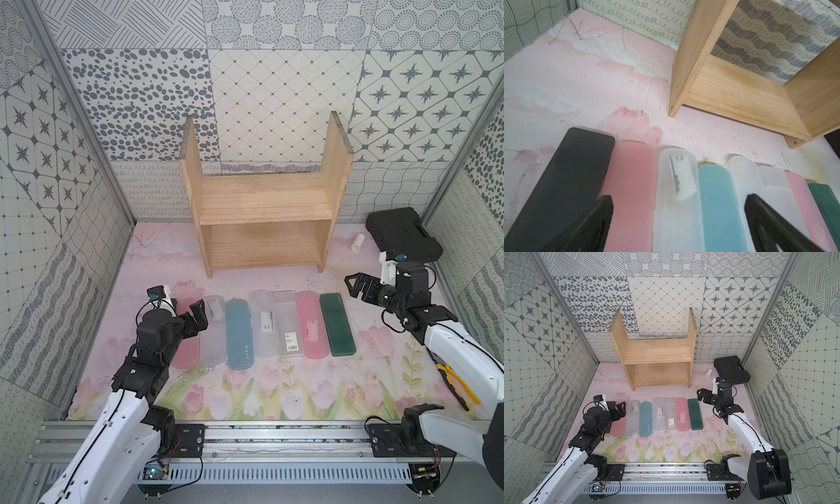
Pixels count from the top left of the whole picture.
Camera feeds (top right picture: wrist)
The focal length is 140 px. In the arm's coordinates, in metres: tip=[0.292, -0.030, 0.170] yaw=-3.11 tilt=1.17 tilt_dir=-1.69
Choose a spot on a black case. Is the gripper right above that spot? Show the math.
Black case: pixel (560, 187)
Spot straight below the gripper: (646, 223)
Offset right in the picture ≈ -0.113 m
Offset up in the picture ≈ 0.032 m
Picture right, in the arm's axes = (cos(yaw), sin(yaw)) = (cos(-3.11), sin(-3.11)) = (-1.000, -0.032)
Picture up, in the arm's axes = (-sin(yaw), cos(yaw)) = (0.032, -1.000)
Move = offset right × picture right + offset up × picture up = -0.113 × (-1.000, -0.032) + 0.032 × (0.032, -1.000) = (0.114, -0.028) m
Target = tip + move = (0.292, -0.030) + (0.114, -0.028) = (0.406, -0.058) m
Length of the move = √(0.114² + (-0.028)²) = 0.117 m
Lined up (within 0.02 m)? 0.117 ≥ 0.02, so no
